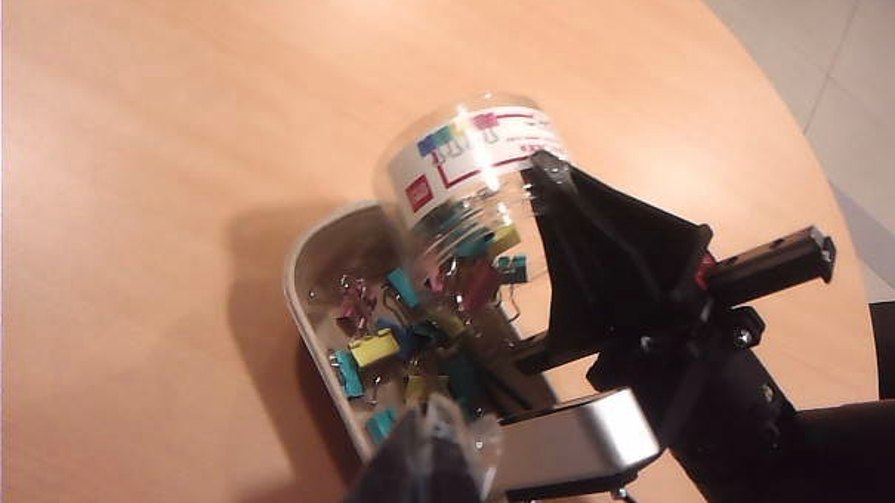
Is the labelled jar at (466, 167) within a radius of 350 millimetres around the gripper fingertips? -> Yes.
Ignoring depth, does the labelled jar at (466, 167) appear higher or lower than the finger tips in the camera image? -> Higher.
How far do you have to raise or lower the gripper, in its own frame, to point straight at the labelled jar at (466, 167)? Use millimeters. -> 66 down
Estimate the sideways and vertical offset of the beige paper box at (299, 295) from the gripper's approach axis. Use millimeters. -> 94 left; 161 down
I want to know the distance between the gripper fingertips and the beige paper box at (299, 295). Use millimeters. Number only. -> 287
